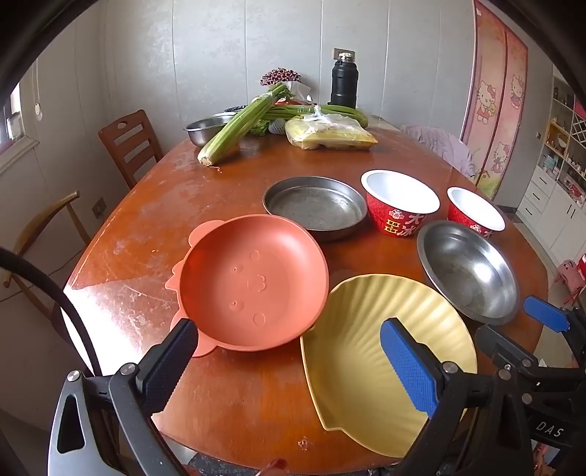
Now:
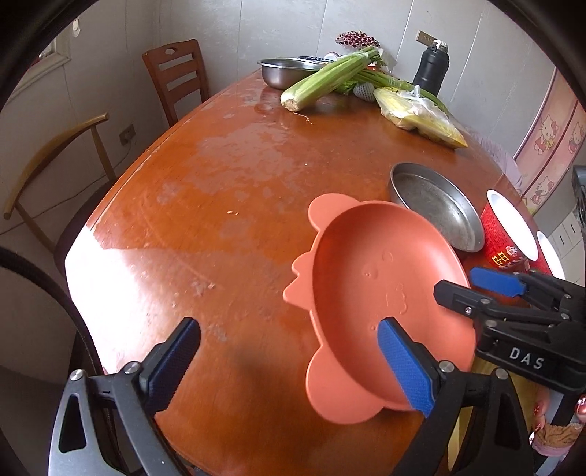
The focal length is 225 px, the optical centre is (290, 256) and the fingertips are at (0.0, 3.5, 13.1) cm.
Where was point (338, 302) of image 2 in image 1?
[207, 291]
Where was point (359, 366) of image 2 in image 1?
[215, 327]
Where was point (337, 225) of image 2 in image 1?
[207, 241]
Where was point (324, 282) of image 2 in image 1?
[196, 280]
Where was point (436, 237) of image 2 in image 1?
[292, 228]
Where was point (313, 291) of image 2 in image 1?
[180, 283]
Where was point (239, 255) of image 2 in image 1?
[155, 275]
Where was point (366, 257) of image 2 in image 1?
[235, 259]
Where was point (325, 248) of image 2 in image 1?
[197, 259]
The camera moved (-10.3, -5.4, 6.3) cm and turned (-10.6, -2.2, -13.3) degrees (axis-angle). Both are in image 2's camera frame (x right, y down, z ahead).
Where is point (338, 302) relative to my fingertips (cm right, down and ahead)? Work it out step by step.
Same point in image 1: (207, 291)
Lens distortion: small
Corrected for the turn = (207, 291) rotated by (10.6, 2.2, 13.3) degrees = (216, 231)
Shift in x = 216 − 338 = -122 px
Pixels from centre = 216 − 290 = -74 px
Depth = (focal length × move right − pixels from centre × move ahead) ÷ shift = (225 × (-10.3) − (-74) × 6.3) ÷ (-122) = (-2317.5 − (-466.2)) ÷ (-122) = -1851.3 ÷ (-122) = 15.2 cm
Right of the camera = (x − centre x) × depth ÷ focal length = (338 − 290) × 15.2 ÷ 225 = 3.2 cm
Down from the camera = (y − centre y) × depth ÷ focal length = (302 − 256) × 15.2 ÷ 225 = 3.1 cm
Offset = (right, down, depth) − fingertips = (3.2, 3.1, 15.2) − (0.0, 3.5, 13.1) = (3.2, -0.4, 2.1) cm
If I closed now, would that point be between the fingertips? no
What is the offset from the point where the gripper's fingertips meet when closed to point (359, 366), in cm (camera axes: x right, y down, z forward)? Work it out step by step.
Same point in image 1: (215, 327)
Lens distortion: too large to triangulate
Depth by eye ≈ 11.6 cm
Right of the camera ≈ 4.0 cm
Down from the camera ≈ 6.5 cm
Offset = (right, down, depth) − fingertips = (4.0, 6.5, 11.6) − (0.0, 3.5, 13.1) = (4.0, 3.0, -1.5) cm
If I closed now, would that point be between the fingertips? no
